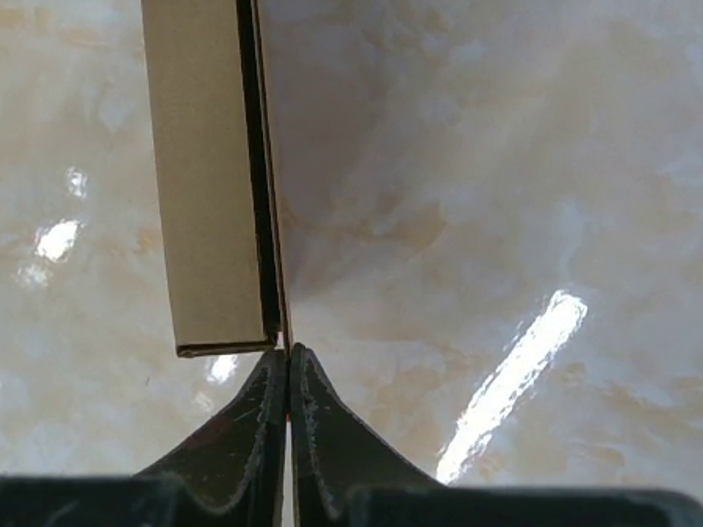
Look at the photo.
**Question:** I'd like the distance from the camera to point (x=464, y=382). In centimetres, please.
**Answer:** 24.1

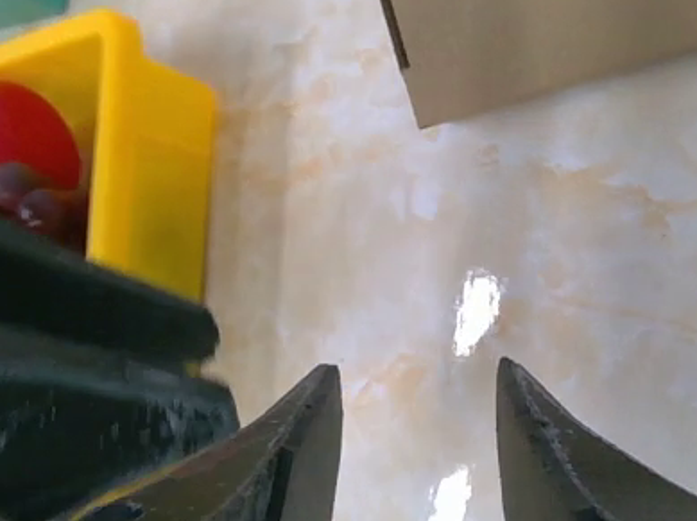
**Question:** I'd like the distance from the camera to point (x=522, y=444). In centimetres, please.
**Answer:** 10.4

